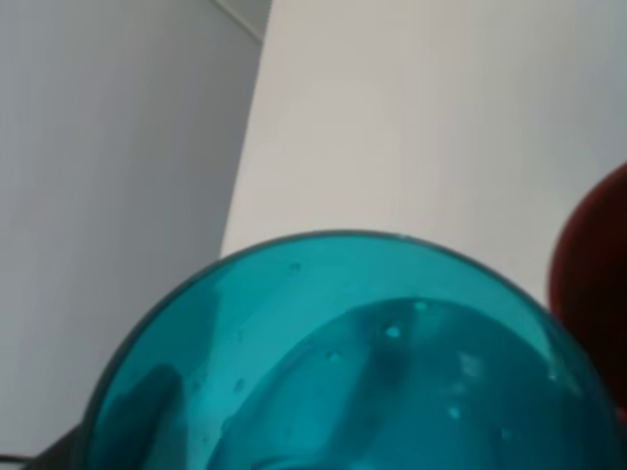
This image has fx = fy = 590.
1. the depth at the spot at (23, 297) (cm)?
40.3 centimetres.
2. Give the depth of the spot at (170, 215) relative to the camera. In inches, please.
19.1 inches.
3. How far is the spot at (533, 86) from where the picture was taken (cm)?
29.0 centimetres.
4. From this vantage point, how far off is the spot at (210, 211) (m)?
0.514 metres.
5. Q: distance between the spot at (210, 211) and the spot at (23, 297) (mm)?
165 millimetres.
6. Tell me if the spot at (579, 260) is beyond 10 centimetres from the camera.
Yes.
